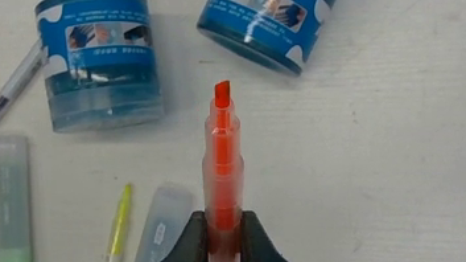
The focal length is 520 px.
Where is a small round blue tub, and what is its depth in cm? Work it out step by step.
Location: (99, 57)
Edges: (46, 63), (152, 48)
Size in pixels = √((152 - 46)² + (63 - 48)²) = 107 px
True size ≈ 5.7 cm
Distance from the camera = focal length × true size / size in pixels = 520 × 5.7 / 107 = 27.7 cm
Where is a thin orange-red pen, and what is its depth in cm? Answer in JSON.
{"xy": [222, 156], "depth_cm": 11.7}
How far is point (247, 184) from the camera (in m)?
0.325
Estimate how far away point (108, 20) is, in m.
0.273
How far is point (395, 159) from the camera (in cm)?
31.3
